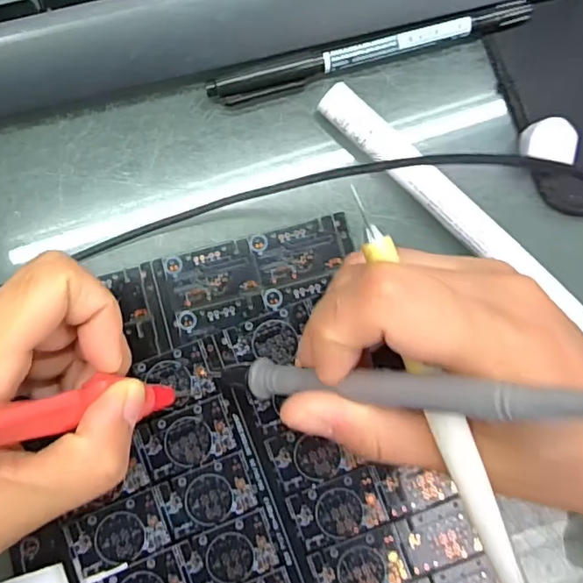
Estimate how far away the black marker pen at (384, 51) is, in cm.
24.5
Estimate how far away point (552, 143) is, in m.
0.23
